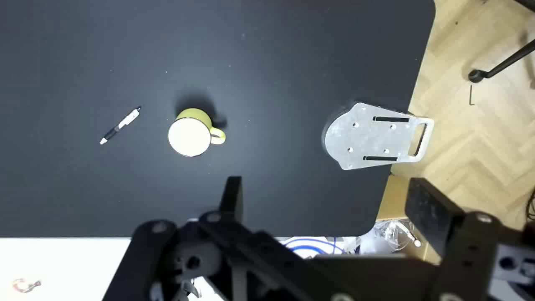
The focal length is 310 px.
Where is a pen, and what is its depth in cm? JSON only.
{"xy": [134, 113], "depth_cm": 73.4}
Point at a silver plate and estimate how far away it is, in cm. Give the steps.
Location: (370, 134)
Endpoints: (371, 166), (384, 109)
Span in pixels = sqrt((384 - 371)^2 + (166 - 109)^2) = 58 px
True span: about 16.0 cm
Distance = focal length * true span / span in pixels = 310 * 16.0 / 58 = 85.5 cm
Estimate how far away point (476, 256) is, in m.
0.088
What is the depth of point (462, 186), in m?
1.873
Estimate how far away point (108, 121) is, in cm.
73.9
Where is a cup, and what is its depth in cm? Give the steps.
Location: (192, 135)
Endpoints: (175, 151), (210, 119)
Span in pixels = sqrt((210 - 175)^2 + (151 - 119)^2) = 47 px
True span: about 10.6 cm
Distance = focal length * true span / span in pixels = 310 * 10.6 / 47 = 69.9 cm
